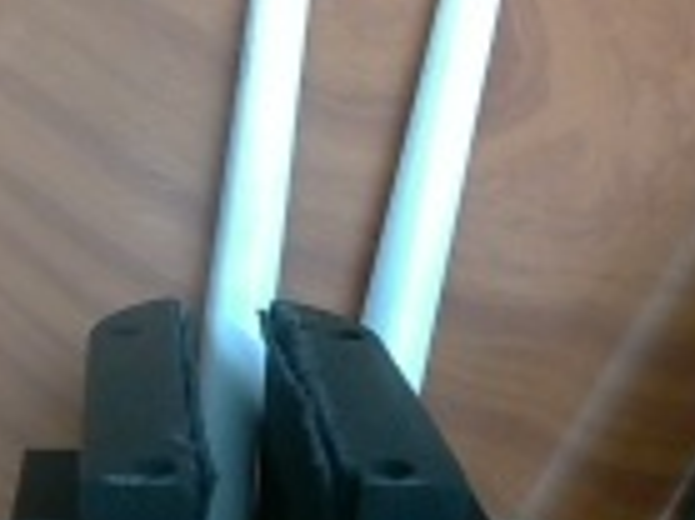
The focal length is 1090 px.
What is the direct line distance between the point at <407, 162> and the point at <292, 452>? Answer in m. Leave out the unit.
0.050
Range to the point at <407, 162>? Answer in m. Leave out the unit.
0.126
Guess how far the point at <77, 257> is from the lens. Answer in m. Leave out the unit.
0.112
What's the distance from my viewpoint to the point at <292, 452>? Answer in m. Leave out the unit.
0.084
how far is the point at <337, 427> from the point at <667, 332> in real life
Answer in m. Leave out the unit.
0.064
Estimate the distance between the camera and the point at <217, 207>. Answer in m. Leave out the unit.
0.119
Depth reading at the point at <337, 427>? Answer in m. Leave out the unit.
0.078
